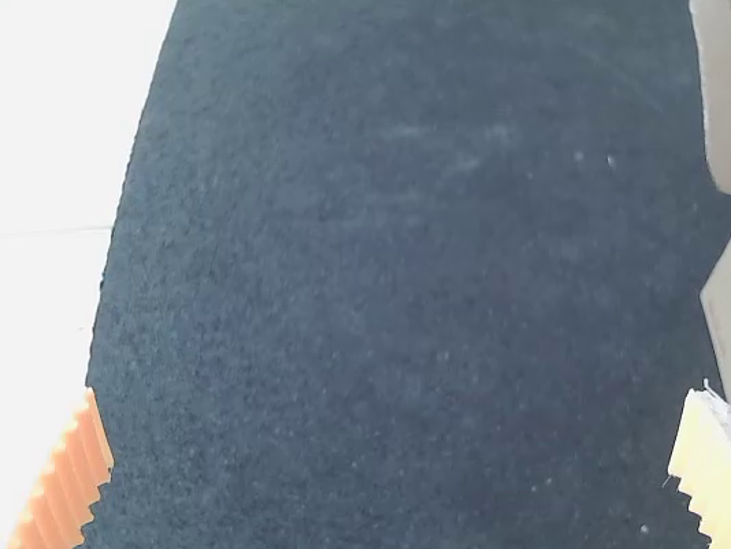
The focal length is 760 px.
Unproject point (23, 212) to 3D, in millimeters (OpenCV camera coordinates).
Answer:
(-239, -43, 474)

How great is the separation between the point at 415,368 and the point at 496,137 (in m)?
0.161

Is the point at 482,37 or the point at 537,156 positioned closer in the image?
the point at 537,156

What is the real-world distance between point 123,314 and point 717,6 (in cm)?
34.9

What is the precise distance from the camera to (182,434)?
1.239ft

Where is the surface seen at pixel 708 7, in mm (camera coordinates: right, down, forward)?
(133, -106, 252)

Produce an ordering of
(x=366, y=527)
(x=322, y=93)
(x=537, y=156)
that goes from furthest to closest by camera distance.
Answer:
1. (x=322, y=93)
2. (x=537, y=156)
3. (x=366, y=527)

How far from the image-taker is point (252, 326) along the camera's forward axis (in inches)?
15.97

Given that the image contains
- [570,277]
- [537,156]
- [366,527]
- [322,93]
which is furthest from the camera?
[322,93]

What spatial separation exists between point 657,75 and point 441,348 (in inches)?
10.12

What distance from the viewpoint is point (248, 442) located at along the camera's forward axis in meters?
0.373

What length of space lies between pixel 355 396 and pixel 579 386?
0.116 metres

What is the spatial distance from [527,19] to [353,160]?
179 mm

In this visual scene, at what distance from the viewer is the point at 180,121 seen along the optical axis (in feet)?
1.594

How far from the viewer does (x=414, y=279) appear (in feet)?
1.354

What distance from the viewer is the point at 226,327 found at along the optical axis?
15.99 inches

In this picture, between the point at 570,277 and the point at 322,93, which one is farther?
the point at 322,93

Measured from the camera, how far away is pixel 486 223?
1.400 ft

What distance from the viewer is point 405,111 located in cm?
47.3

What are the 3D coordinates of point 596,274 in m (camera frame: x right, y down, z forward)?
(0.128, 0.000, 0.406)

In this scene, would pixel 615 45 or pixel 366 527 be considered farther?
pixel 615 45

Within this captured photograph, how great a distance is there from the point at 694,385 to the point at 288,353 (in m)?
0.219

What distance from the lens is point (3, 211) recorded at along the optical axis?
477 mm
